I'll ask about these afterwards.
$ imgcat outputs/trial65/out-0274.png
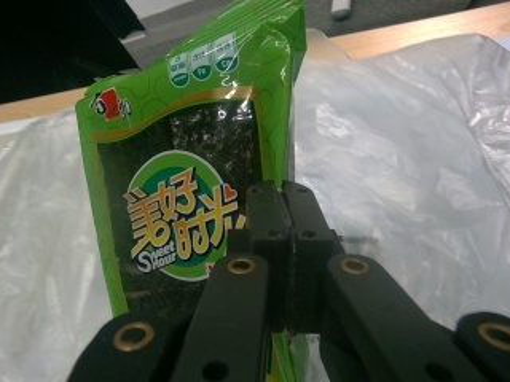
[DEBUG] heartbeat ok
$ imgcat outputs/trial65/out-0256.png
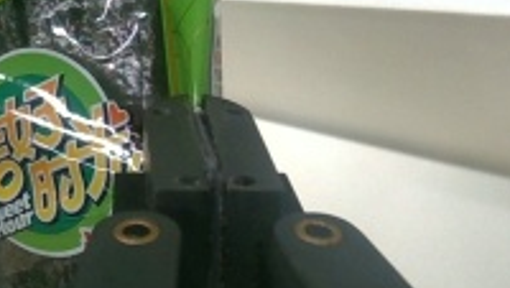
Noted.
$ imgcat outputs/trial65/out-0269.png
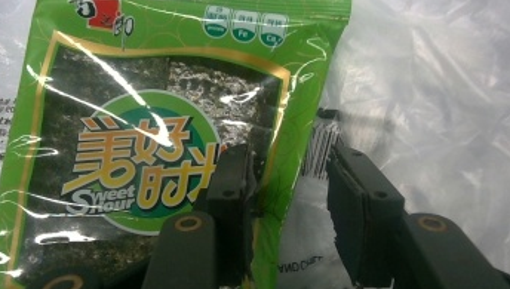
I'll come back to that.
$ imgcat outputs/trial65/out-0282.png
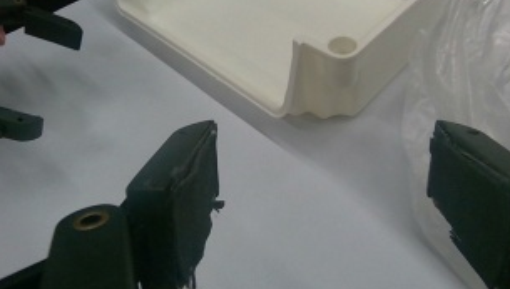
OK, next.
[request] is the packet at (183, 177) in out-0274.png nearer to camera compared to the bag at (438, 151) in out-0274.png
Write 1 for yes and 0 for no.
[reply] 1
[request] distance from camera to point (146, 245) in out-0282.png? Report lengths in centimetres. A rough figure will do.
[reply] 7
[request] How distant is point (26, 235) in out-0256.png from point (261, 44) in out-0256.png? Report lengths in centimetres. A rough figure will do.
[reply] 16
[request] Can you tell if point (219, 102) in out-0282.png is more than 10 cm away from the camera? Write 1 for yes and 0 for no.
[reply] 1
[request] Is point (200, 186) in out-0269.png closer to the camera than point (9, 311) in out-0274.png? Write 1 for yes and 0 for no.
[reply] 1
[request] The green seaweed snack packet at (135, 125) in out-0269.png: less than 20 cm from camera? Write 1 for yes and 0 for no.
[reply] 1
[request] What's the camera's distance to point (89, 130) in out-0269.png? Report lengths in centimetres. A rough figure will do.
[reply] 11
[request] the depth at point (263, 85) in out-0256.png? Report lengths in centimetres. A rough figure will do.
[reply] 29
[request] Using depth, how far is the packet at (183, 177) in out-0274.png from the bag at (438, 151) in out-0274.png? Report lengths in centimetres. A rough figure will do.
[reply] 14
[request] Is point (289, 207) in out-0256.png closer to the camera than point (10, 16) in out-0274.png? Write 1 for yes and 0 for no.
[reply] 1
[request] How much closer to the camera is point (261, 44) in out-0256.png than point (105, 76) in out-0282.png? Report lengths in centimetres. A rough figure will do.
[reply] 7
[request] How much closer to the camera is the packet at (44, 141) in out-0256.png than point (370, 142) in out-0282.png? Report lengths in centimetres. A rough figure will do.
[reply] 12
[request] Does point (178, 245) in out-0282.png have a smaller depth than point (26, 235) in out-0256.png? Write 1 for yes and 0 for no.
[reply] 1
